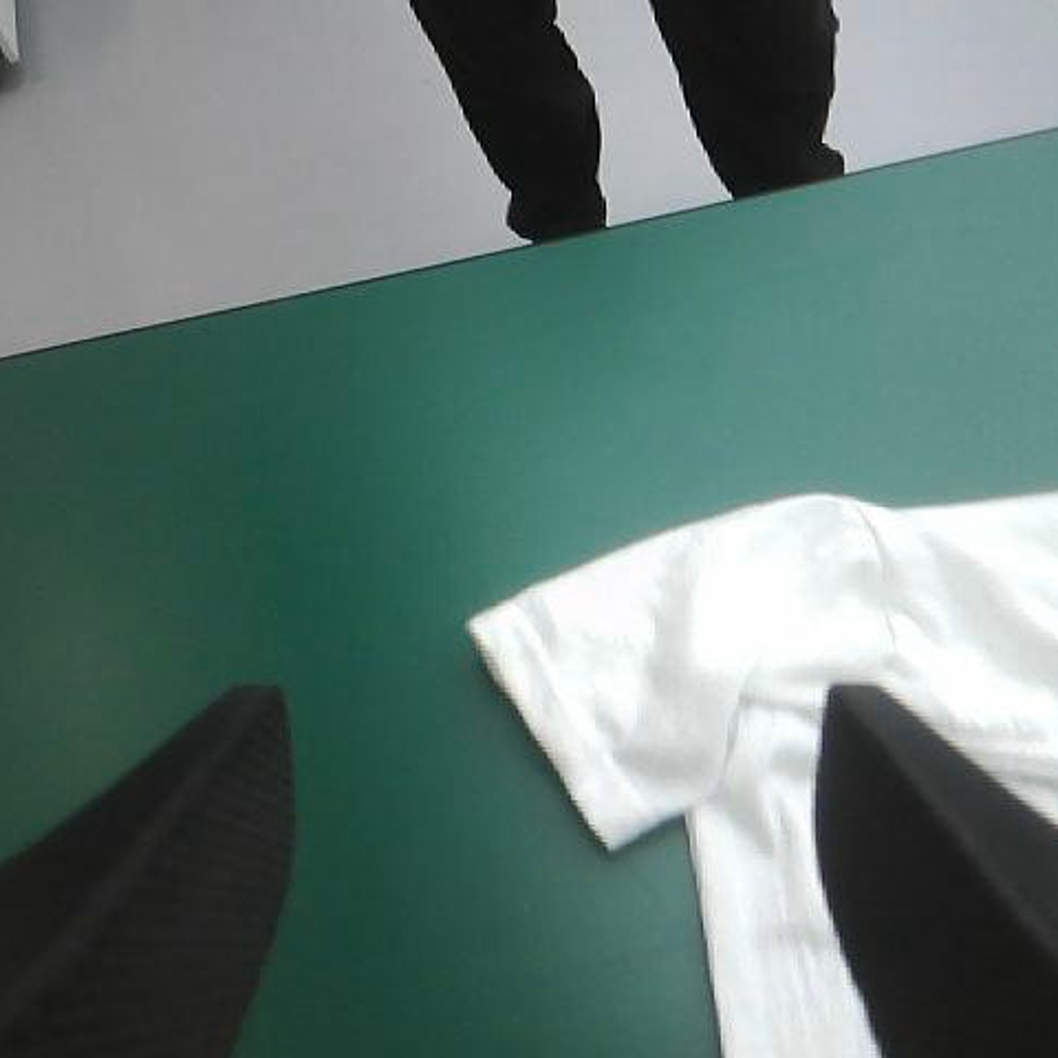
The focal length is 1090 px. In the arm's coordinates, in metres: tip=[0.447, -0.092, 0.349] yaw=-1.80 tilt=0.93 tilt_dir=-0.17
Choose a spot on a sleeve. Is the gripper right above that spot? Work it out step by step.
Sleeve: pixel (627, 660)
Where the gripper would land: (628, 1026)
Error right in the image ~ 0.006 m
Error up in the image ~ 0.119 m
Image right, in the arm's axes = (cos(yaw), sin(yaw)) = (cos(-1.80), sin(-1.80)) = (-0.227, -0.974)
Image up, in the arm's axes = (-sin(yaw), cos(yaw)) = (0.974, -0.227)
Move = error right * image right + error up * image up = 0.006 * (-0.227, -0.974) + 0.119 * (0.974, -0.227) = (0.115, -0.033) m
New position = tip + move = (0.447, -0.092) + (0.115, -0.033) = (0.562, -0.125) m
Length of the move = sqrt(0.115**2 + (-0.033)**2) = 0.120 m
Lined up (within 0.02 m)? 0.120 >= 0.02, so no
